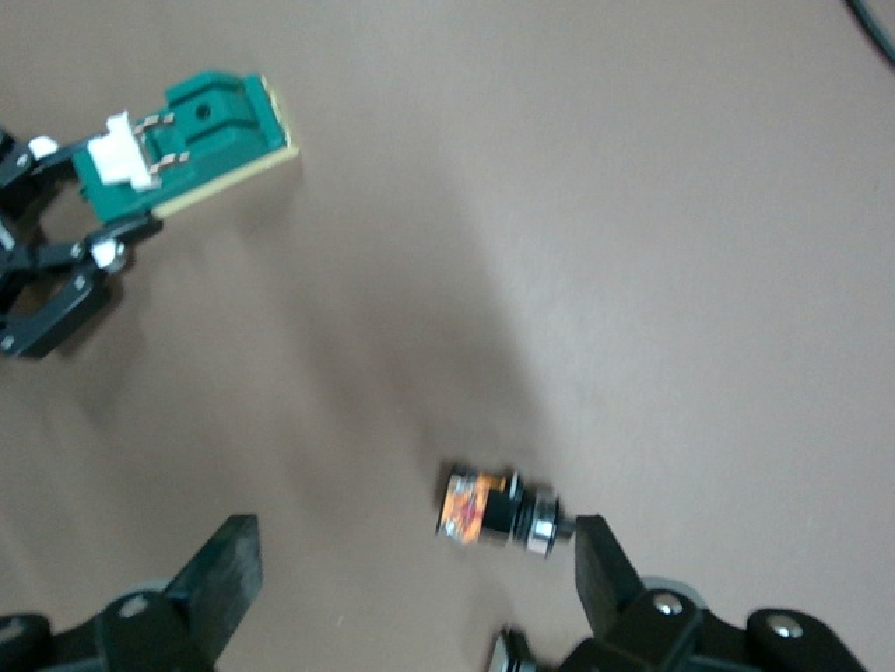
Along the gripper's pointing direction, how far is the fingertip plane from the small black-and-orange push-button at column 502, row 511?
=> roughly 13.2cm
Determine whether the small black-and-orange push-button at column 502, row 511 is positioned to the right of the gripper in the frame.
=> yes
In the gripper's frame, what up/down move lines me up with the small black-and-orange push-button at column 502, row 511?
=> 5.3cm down
